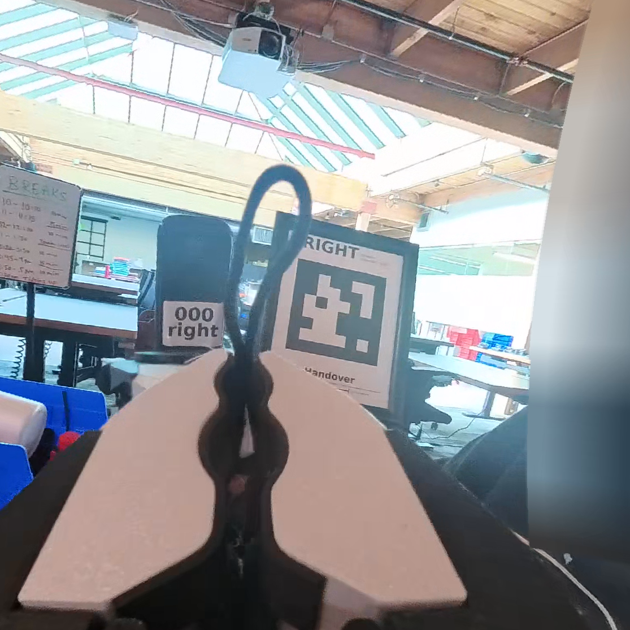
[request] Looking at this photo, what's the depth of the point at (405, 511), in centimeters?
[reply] 7.5 cm
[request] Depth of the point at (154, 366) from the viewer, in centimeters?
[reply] 20.9 cm
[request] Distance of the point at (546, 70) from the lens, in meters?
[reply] 4.309 m
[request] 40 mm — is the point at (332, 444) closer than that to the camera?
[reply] no
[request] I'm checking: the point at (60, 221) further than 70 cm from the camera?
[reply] yes
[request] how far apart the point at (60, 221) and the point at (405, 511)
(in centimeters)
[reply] 158.6 cm
